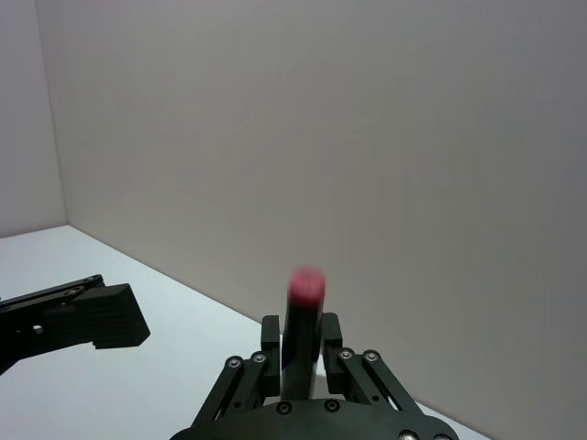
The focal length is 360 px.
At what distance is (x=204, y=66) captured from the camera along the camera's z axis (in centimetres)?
44.2

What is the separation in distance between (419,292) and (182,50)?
40.2cm

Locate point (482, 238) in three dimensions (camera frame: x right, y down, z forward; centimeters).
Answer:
(16.2, 1.6, 30.4)

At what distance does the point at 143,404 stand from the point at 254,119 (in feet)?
1.06

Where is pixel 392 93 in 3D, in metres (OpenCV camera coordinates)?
(0.090, -0.112, 0.319)

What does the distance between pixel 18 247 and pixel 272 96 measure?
54.6cm

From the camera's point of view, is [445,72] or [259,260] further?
[259,260]

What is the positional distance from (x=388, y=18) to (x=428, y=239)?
0.644ft

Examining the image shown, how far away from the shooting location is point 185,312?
49.9 cm

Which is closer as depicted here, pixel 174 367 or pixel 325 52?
pixel 325 52

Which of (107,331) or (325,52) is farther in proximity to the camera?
(325,52)

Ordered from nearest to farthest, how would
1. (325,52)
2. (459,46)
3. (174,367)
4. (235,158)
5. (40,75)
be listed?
(459,46) < (325,52) < (174,367) < (235,158) < (40,75)

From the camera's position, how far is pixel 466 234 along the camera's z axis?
0.31m

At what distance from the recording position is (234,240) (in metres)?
0.49

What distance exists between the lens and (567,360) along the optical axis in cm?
28.8

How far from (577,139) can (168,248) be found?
540 millimetres

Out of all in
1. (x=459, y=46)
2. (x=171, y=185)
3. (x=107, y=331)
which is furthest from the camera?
(x=171, y=185)

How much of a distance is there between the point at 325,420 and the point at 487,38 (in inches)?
11.39

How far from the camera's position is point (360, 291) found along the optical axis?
0.39 meters

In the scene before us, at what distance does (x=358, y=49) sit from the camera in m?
0.33

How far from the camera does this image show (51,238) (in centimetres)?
66.8

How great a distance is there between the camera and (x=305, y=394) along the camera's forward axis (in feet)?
0.49

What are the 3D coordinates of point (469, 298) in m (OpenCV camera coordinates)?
(0.161, 0.070, 0.323)
